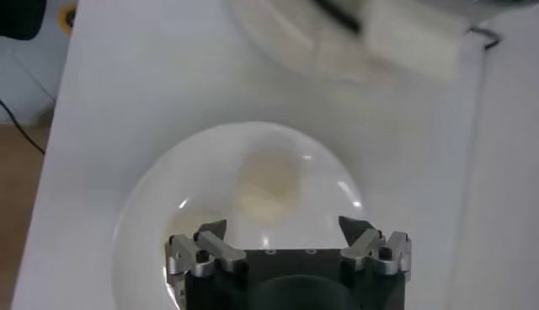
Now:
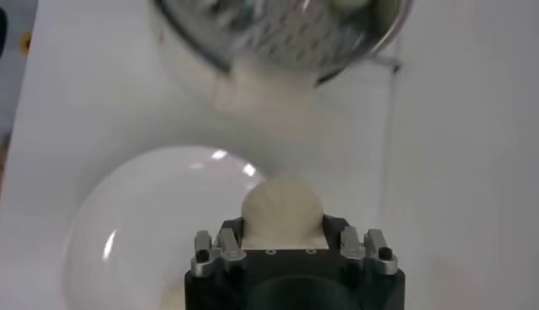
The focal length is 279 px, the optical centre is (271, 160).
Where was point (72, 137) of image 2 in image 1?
[128, 107]
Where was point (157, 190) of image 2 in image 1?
[219, 174]
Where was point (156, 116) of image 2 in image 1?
[221, 87]
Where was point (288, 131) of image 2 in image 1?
[366, 113]
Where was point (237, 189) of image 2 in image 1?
[309, 177]
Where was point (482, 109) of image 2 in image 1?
out of view
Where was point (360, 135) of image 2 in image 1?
[445, 121]
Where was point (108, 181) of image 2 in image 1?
[167, 160]
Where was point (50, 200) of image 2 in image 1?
[101, 179]
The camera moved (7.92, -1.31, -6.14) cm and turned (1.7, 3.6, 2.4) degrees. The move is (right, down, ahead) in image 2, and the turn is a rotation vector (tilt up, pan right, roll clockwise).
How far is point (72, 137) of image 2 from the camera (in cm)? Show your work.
Match in image 1: (128, 107)
Lens distortion: small
Without the rotation = (128, 107) rotated by (-1.7, -3.6, -2.4) degrees = (104, 120)
Parallax in x = 104 − 72 = 32 px
Pixels from centre = 104 − 271 = -167 px
Depth = (focal length × move right − pixels from centre × move ahead) ÷ parallax = (279 × 7.92 − (-167) × (-6.14)) ÷ 32 = (2209.68 − 1025.38) ÷ 32 = 1184.3 ÷ 32 = 37.0 cm
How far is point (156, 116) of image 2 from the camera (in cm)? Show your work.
Match in image 1: (221, 87)
Lens distortion: small
Without the rotation = (221, 87) rotated by (-1.7, -3.6, -2.4) degrees = (200, 97)
Parallax in x = 200 − 156 = 44 px
Pixels from centre = 200 − 271 = -71 px
Depth = (focal length × move right − pixels from centre × move ahead) ÷ parallax = (279 × 7.92 − (-71) × (-6.14)) ÷ 44 = (2209.68 − 435.94) ÷ 44 = 1773.74 ÷ 44 = 40.3 cm
